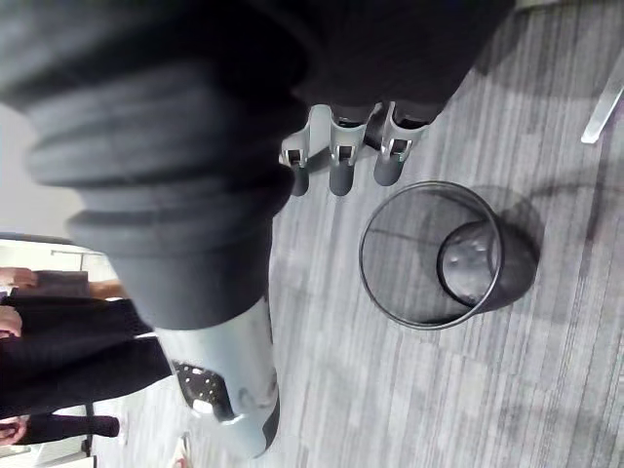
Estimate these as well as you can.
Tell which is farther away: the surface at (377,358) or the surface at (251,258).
surface at (377,358)

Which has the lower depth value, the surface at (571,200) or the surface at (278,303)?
surface at (571,200)

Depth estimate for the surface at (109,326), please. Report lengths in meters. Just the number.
1.025

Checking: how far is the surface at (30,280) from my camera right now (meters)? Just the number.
1.104

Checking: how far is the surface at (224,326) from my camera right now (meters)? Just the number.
0.066

